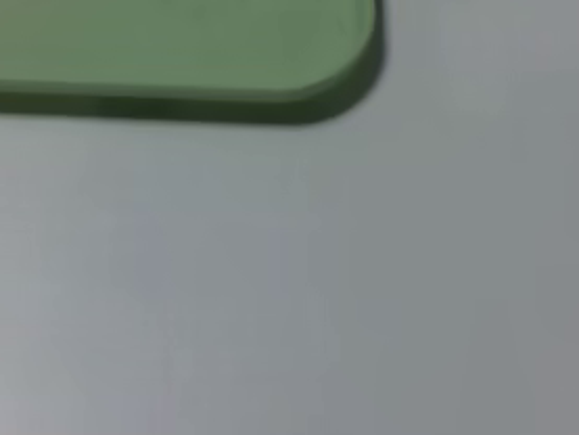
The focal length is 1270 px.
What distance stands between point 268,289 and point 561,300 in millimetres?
87

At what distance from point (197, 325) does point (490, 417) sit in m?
0.087

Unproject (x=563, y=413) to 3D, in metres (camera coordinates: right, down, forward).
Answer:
(0.077, 0.055, 0.368)

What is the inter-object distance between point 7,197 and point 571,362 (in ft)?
0.573

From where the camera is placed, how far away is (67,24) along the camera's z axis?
16.21 inches

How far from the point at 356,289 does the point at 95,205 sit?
8.3cm

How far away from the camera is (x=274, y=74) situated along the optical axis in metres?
0.409

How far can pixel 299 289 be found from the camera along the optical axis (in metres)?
0.380

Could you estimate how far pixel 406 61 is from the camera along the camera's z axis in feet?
1.372

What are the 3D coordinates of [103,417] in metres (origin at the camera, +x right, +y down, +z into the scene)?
(-0.052, 0.055, 0.358)

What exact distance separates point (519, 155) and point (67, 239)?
0.472 feet

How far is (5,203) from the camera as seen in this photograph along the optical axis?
0.386 m

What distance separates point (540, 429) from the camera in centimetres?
36.5

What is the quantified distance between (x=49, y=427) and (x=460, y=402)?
11.6 centimetres

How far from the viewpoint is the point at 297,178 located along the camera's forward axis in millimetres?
396

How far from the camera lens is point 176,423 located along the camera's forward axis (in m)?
0.359

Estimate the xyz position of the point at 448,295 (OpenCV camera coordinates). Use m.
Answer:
(0.047, 0.023, 0.382)

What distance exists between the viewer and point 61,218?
0.385 metres
